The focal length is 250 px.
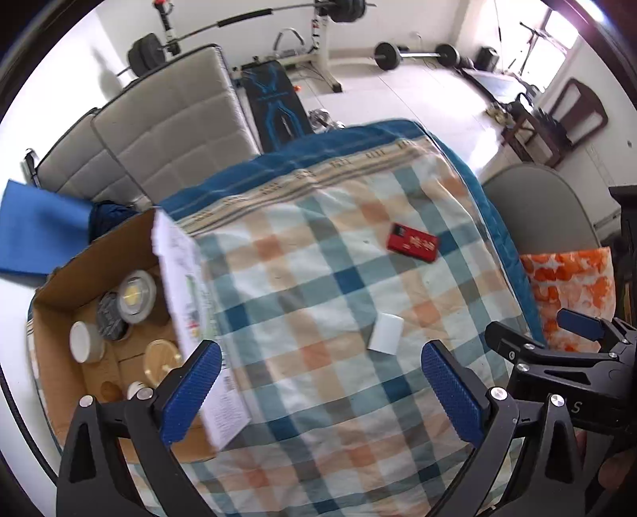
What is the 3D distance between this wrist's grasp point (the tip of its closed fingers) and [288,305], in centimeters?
15.3

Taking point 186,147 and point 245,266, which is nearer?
point 245,266

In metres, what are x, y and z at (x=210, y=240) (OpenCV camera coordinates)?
(-0.145, -0.039, 0.300)

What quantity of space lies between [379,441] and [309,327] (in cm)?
16.7

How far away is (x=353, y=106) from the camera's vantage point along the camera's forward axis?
131.4 centimetres

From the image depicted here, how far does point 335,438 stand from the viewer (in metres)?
0.236

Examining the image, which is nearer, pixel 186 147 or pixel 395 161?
pixel 395 161

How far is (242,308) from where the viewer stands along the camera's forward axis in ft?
0.913

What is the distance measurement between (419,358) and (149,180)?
0.802 metres

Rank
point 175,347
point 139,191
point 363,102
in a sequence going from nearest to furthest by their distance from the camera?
point 175,347
point 139,191
point 363,102

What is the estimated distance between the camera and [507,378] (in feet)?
0.772

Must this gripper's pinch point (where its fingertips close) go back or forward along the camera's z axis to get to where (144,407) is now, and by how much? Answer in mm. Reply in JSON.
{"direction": "back", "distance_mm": 73}

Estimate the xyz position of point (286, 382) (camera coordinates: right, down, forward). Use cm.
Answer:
(-3.7, 12.8, 25.6)

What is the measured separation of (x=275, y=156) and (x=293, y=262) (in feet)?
0.530

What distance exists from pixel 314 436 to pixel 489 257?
12.41 inches

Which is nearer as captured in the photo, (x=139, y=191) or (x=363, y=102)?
(x=139, y=191)

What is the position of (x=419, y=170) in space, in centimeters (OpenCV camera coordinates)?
(13.7, -13.6, 29.5)

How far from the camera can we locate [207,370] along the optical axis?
0.324ft

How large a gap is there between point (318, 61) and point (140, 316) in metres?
2.027

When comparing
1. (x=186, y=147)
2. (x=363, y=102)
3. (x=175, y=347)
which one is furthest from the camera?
(x=363, y=102)

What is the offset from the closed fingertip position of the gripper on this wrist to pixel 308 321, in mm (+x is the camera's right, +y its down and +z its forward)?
(-12, 24, 144)

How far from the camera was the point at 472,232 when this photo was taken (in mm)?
277

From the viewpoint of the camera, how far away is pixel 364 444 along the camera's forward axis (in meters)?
0.232

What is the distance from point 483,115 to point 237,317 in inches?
88.97

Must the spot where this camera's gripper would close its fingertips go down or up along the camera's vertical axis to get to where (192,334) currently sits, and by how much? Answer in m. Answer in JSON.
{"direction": "down", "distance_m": 0.023}

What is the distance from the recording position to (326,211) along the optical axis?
303mm

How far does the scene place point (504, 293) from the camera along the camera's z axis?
26.0cm
